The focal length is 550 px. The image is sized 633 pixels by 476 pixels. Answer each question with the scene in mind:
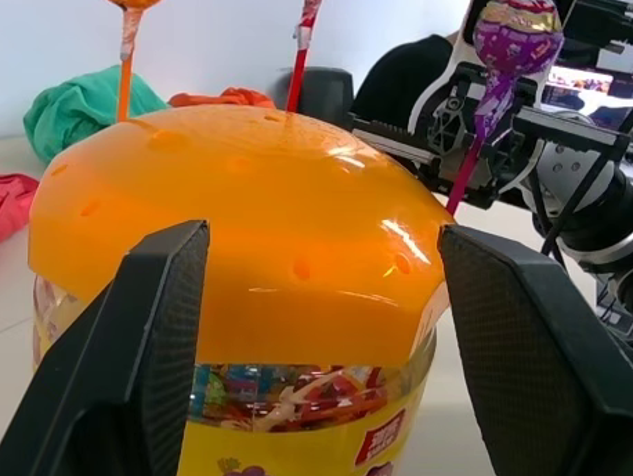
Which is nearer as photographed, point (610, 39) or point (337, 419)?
point (337, 419)

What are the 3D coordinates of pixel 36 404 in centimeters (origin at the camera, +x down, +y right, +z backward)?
(1.9, -3.2, -6.1)

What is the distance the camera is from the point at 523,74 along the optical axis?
0.175 metres

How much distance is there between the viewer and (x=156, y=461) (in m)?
0.068

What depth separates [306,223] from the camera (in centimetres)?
13.5

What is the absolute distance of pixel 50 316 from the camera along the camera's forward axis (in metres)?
0.146

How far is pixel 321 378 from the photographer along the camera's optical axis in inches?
5.44

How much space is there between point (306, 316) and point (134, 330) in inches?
2.56

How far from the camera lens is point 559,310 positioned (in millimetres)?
69

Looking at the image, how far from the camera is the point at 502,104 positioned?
0.609 ft

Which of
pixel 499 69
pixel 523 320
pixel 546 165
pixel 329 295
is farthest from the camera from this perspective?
pixel 546 165

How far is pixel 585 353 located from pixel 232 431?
98mm

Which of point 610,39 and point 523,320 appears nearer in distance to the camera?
point 523,320

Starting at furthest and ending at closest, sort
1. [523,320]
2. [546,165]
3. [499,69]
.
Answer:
[546,165] → [499,69] → [523,320]

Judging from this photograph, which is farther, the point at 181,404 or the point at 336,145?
the point at 336,145

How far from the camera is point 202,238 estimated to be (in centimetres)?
11.4

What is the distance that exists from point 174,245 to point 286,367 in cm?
5.8

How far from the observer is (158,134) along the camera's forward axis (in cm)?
16.0

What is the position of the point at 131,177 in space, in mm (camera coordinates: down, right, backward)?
(-16, -49, -141)

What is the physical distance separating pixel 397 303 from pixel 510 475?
0.199 ft

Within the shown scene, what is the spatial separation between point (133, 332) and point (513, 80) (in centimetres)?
15.6

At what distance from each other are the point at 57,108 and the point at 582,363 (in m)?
0.711

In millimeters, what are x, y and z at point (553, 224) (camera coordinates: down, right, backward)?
(-8, 143, -337)
